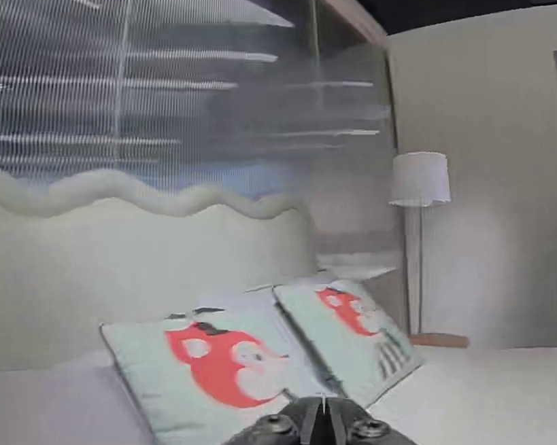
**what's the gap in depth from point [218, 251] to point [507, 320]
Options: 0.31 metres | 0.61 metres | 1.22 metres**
1.22 metres

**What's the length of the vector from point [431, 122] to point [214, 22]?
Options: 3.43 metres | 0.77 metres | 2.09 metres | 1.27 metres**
2.09 metres

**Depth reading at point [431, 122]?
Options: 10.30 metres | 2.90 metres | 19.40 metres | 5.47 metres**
2.90 metres

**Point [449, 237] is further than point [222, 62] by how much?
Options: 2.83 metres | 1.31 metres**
1.31 metres

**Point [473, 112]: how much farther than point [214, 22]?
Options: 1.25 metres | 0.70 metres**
1.25 metres

